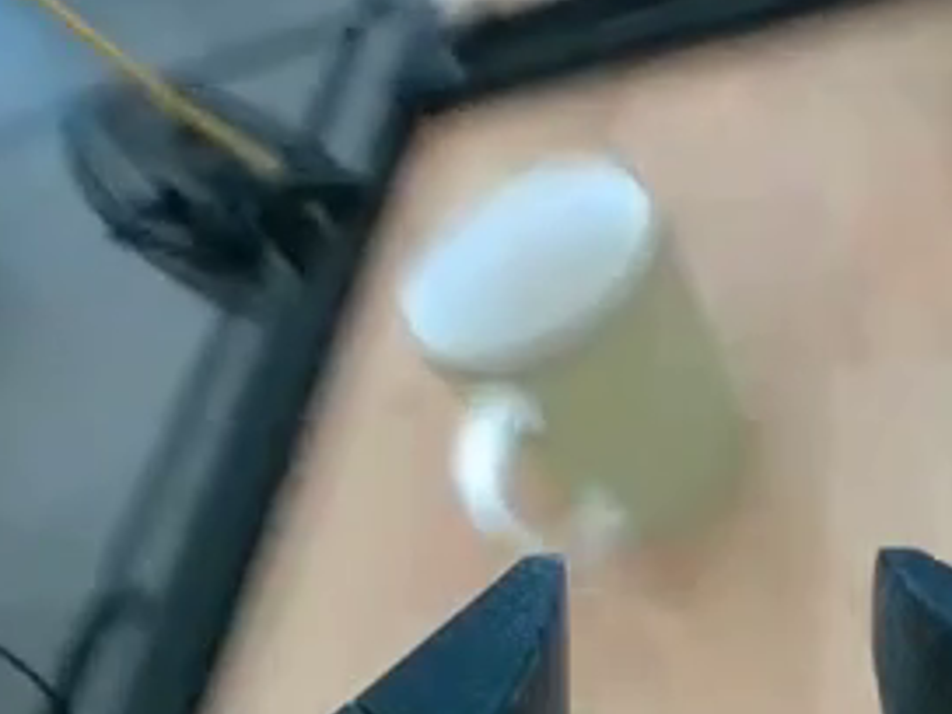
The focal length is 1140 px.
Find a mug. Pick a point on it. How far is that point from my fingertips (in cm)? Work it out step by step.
Where the fingertips would meet: pixel (713, 588), depth: about 11.0 cm
Mug: pixel (547, 306), depth: about 34.5 cm
Forward = object depth - fingertip depth = 34.5 - 11.0 = 23.5 cm
Right of the fingertips: about -2.8 cm
Down from the fingertips: about -4.4 cm
Distance = sqrt(forward^2 + right^2 + down^2) = sqrt(23.5^2 + (-2.8)^2 + (-4.4)^2) = 24.1 cm
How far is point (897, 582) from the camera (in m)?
0.099
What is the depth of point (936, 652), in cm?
9.0
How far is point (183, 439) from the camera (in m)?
2.024
